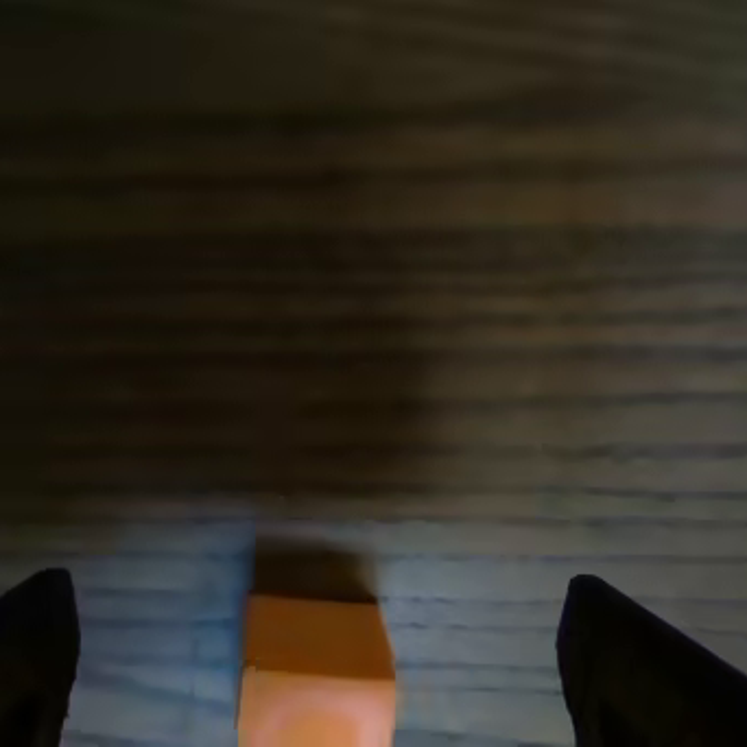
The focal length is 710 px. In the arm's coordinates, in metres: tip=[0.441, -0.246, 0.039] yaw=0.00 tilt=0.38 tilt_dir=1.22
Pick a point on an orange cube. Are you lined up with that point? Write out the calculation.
Orange cube: at (319, 671)
Where the gripper would land: (294, 505)
Gap right in the picture ~ 0.003 m
Gap up in the picture ~ -0.020 m
Picture right, in the arm's axes = (cos(yaw), sin(yaw)) = (cos(0.00), sin(0.00)) = (1.000, 0.000)
Picture up, in the arm's axes = (-sin(yaw), cos(yaw)) = (0.000, 1.000)
Move = gap right * picture right + gap up * picture up = 0.003 * (1.000, 0.000) + (-0.020) * (0.000, 1.000) = (0.003, -0.020) m
Target = tip + move = (0.441, -0.246) + (0.003, -0.020) = (0.444, -0.266) m
Distance to move = sqrt(0.003**2 + (-0.020)**2) = 0.02022 m
Lined up (within 0.02 m)? 0.02022 >= 0.02, so no
